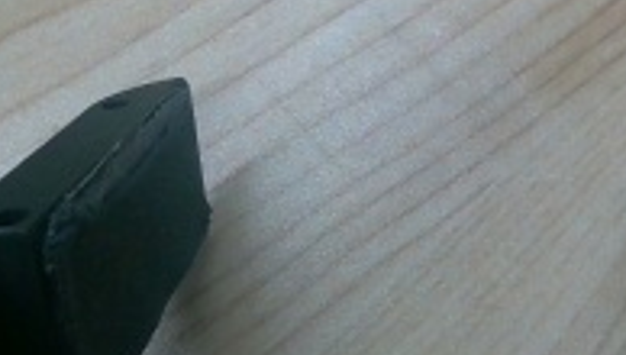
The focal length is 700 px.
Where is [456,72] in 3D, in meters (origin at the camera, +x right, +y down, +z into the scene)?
(0.023, -0.017, 0.110)

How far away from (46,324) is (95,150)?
19 mm

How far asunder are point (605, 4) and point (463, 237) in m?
0.05

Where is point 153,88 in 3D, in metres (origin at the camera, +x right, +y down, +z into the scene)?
(-0.020, -0.011, 0.093)

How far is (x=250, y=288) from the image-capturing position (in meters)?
0.10

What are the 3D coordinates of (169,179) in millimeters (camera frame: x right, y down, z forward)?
(-16, 0, 86)

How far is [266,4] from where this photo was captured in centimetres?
12.0

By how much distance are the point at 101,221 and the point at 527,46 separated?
7.1cm

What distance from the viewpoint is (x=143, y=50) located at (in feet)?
0.39

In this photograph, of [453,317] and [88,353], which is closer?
[88,353]

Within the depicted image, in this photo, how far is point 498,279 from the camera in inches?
3.87

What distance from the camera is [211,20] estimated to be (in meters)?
0.12

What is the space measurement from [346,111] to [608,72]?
0.04 metres

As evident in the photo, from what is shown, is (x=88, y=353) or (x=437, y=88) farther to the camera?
(x=437, y=88)

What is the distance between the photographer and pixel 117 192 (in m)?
0.08

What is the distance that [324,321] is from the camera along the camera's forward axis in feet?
0.33

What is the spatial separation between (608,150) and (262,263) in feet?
0.18

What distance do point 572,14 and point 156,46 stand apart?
6.9cm

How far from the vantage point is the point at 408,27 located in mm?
114

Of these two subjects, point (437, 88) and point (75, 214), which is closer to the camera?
point (75, 214)

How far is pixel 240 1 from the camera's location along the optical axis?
0.397 ft
